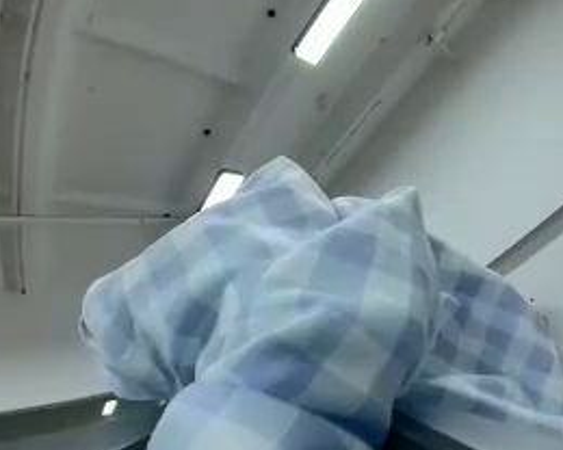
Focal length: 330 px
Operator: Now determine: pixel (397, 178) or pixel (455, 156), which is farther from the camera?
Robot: The more distant is pixel (397, 178).
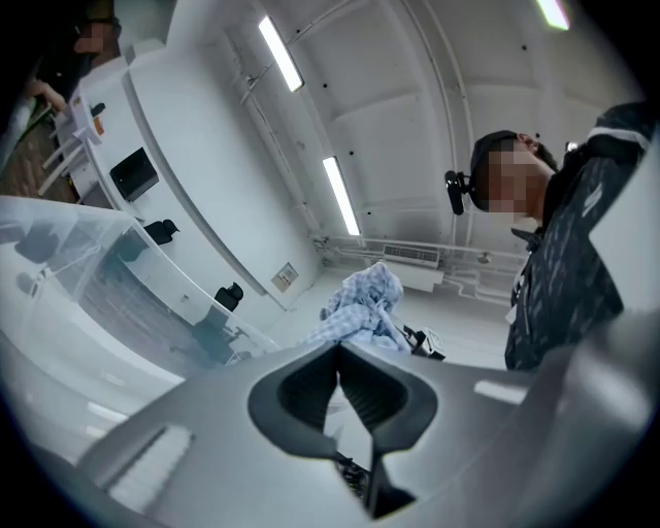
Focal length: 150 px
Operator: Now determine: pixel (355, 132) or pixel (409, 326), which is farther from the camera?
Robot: The more distant is pixel (409, 326).
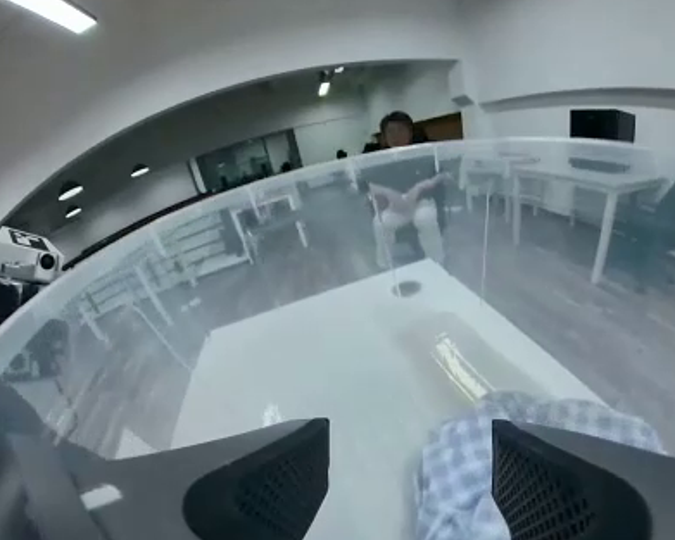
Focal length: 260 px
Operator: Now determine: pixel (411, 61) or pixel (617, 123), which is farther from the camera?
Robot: The more distant is pixel (411, 61).
